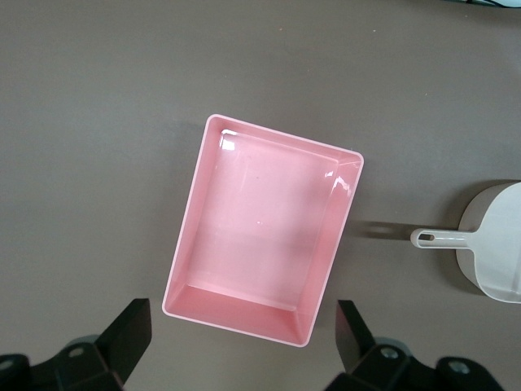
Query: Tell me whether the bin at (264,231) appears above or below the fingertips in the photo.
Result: above
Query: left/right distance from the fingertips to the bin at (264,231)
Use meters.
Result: 0.013 m right
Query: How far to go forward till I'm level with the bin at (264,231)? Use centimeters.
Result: 41.9 cm
